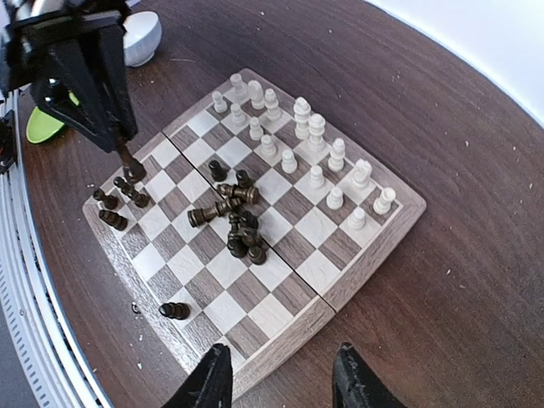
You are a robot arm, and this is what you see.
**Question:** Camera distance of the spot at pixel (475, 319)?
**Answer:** Roughly 0.239 metres.

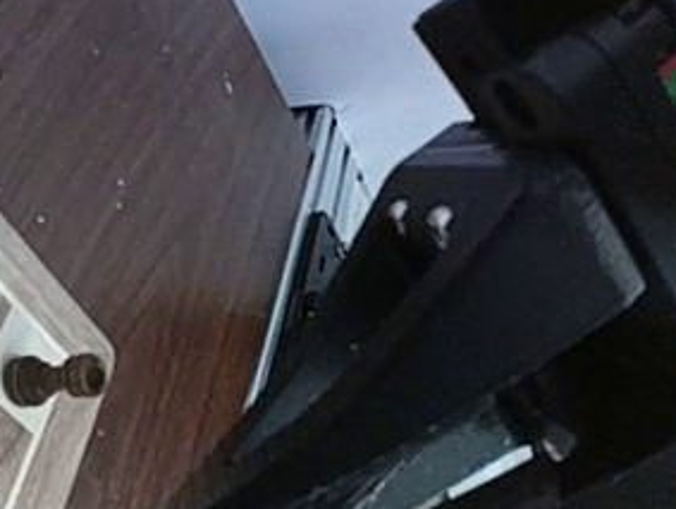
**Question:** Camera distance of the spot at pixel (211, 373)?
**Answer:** Roughly 0.405 metres.

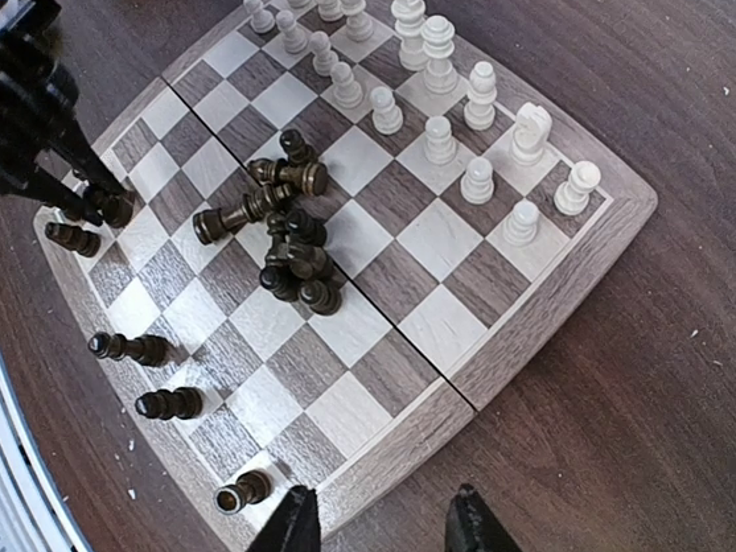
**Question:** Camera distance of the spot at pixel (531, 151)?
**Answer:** Roughly 0.195 metres.

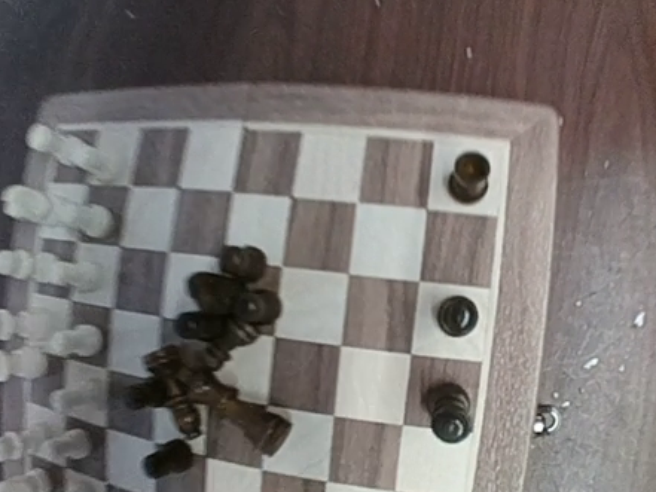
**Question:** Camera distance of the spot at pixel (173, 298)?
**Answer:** Roughly 0.228 metres.

